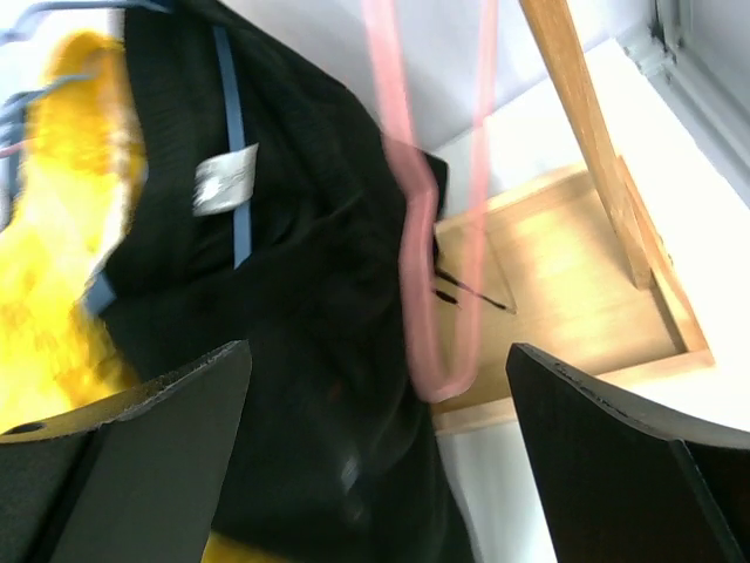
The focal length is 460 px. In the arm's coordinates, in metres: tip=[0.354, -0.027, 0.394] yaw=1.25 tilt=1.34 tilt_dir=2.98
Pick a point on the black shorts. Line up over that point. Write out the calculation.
Black shorts: pixel (293, 292)
Going straight down, the gripper lands at: (595, 434)
Offset right in the picture ≈ -0.080 m
Offset up in the picture ≈ 0.051 m
Picture right, in the arm's axes = (cos(yaw), sin(yaw)) = (cos(1.25), sin(1.25)) = (0.315, 0.949)
Picture up, in the arm's axes = (-sin(yaw), cos(yaw)) = (-0.949, 0.315)
Move = offset right × picture right + offset up × picture up = -0.080 × (0.315, 0.949) + 0.051 × (-0.949, 0.315) = (-0.074, -0.060) m
Target = tip + move = (0.354, -0.027) + (-0.074, -0.060) = (0.280, -0.087) m
Distance to move = √((-0.074)² + (-0.060)²) = 0.095 m
Lined up before the move (within 0.02 m)? 0.095 ≥ 0.02, so no
